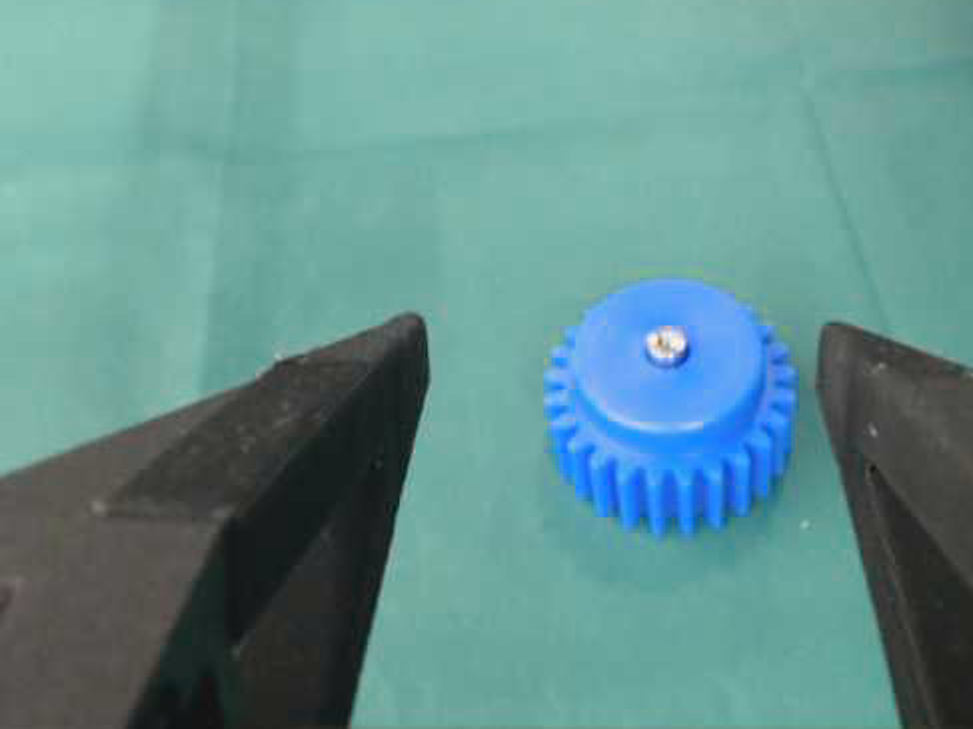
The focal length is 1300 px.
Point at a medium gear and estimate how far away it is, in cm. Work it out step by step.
Pixel: (672, 384)
Edges: (546, 407), (794, 407)
Size in the image = 794 - 546 = 248 px
Real size ≈ 7.7 cm
Distance from the camera = focal length * real size / size in the image = 1300 * 7.7 / 248 = 40.4 cm
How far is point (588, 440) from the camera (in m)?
0.394
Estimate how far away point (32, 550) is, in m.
0.085
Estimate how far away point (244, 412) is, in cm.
11.3
